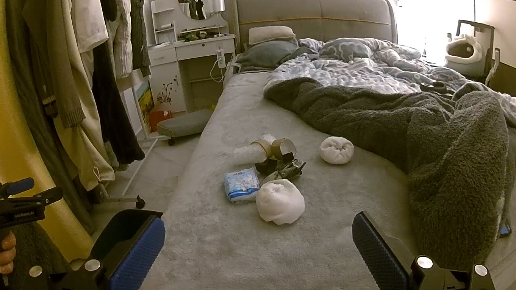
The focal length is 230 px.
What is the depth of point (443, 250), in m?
0.187
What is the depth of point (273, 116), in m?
0.687
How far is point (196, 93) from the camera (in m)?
2.011
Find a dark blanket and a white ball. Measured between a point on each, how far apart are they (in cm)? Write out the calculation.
Dark blanket: at (450, 147), depth ≈ 22.9 cm
White ball: at (334, 149), depth ≈ 43.1 cm
Difference across the image ≈ 10.7 cm
Depth difference = 43.1 - 22.9 = 20.2 cm
Straight-line distance = √(difference across the image² + depth difference²) = √(10.7² + 20.2²) = 22.9 cm
